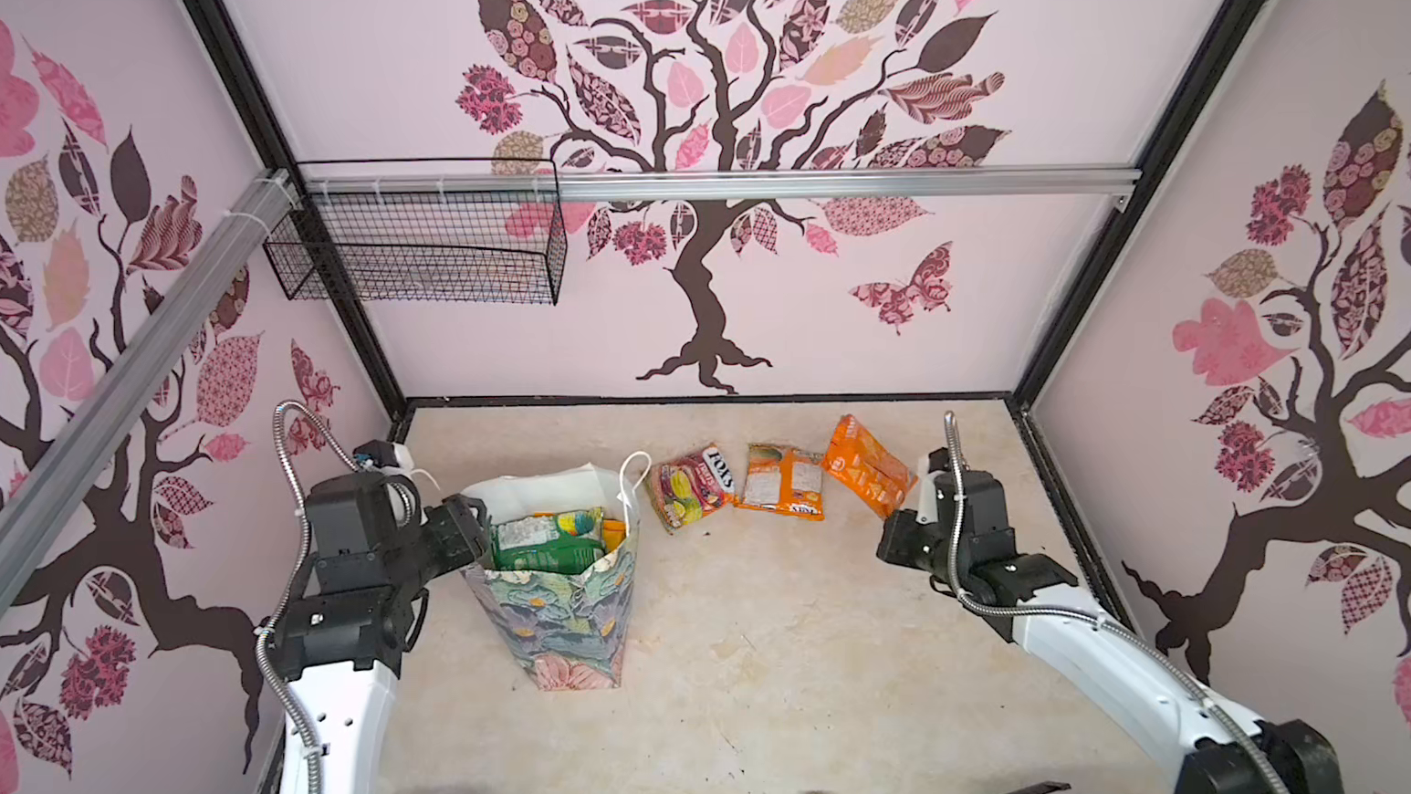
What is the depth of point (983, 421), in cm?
121.2
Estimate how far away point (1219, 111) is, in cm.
85.2
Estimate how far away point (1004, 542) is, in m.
0.661
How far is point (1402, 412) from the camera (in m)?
0.628
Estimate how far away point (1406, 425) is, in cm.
62.2
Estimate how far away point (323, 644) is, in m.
0.474
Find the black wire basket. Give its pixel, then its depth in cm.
(392, 227), 96.1 cm
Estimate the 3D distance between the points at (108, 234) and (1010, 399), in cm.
134.0
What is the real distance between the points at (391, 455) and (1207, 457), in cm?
98.0
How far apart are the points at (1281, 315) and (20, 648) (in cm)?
129.5
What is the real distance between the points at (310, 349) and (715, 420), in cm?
65.8
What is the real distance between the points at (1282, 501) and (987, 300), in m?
0.544
